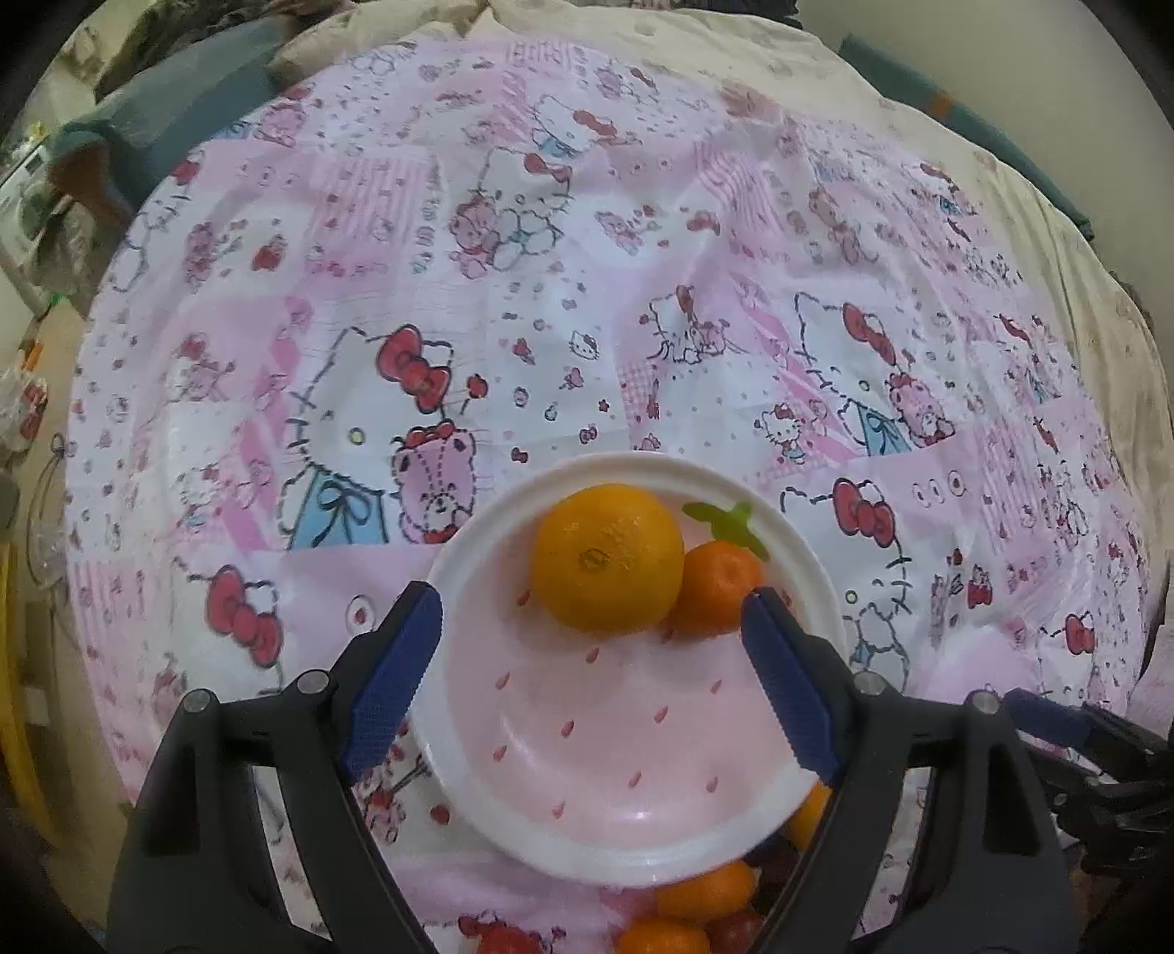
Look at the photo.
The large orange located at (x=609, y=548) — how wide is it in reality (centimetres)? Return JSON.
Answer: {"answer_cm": 6.0}
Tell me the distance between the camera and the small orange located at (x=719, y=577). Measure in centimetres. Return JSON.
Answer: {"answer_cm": 18.6}
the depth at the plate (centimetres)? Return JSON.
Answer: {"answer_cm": 17.5}
